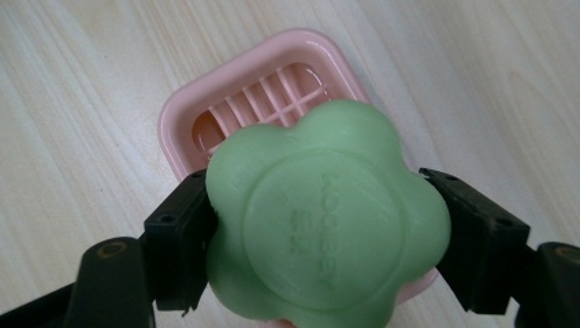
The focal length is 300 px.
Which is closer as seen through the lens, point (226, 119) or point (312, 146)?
point (312, 146)

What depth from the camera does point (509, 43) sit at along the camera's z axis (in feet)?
0.485

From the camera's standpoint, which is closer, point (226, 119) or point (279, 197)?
point (279, 197)

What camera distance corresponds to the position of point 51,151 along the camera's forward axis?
0.527 ft

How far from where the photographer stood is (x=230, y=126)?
0.136 m

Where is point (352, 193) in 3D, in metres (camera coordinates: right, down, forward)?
(0.014, 0.007, 0.066)

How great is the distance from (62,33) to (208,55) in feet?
0.269

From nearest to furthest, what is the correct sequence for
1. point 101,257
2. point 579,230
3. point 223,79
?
point 101,257 < point 223,79 < point 579,230

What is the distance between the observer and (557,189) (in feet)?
0.484

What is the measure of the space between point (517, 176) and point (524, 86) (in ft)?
0.149

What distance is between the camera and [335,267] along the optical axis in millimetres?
66

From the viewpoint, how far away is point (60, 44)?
0.525ft

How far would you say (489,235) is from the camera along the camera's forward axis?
65mm

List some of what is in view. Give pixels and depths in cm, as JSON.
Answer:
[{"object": "green soap", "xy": [322, 222], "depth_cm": 6.6}]

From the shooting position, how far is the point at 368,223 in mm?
66

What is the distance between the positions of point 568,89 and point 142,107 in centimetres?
21.7

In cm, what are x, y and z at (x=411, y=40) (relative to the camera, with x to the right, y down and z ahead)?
(6.2, -6.3, 15.1)

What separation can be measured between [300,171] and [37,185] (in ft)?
0.554
